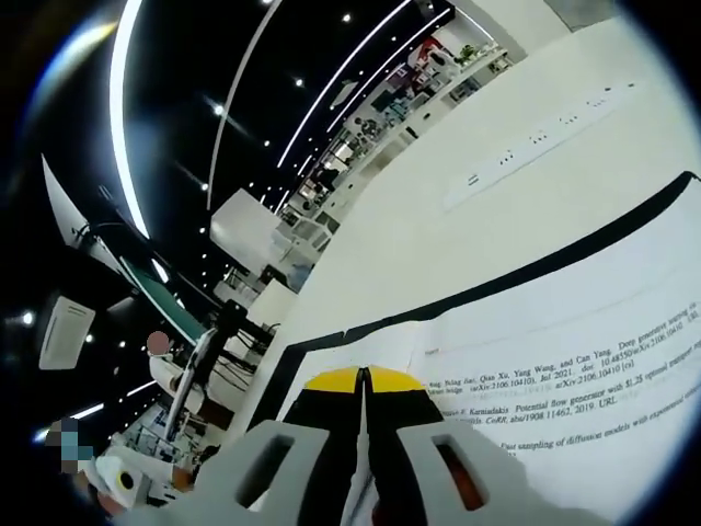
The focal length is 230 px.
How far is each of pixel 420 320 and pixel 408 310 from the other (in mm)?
20

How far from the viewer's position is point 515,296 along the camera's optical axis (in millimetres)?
84

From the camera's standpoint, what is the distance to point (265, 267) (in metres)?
4.116

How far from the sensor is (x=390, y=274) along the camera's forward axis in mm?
219

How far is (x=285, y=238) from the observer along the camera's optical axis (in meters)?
3.625

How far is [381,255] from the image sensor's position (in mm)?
268

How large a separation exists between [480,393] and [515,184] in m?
0.147

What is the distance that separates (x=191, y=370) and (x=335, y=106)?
6.200 meters

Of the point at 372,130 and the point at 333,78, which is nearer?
the point at 333,78

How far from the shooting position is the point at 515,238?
0.368 ft

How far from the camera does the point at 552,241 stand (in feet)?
0.282

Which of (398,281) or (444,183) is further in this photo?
(444,183)

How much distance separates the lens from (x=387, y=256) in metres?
0.252

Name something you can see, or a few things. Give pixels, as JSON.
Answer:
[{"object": "printed page", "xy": [570, 396]}]

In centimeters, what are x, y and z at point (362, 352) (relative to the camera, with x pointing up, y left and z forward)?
(-6.1, -0.2, 15.9)

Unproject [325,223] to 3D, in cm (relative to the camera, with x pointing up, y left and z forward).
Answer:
(61.8, 46.1, 311.0)

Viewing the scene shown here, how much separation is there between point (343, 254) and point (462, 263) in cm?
30.3

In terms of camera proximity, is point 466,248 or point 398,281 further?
point 398,281
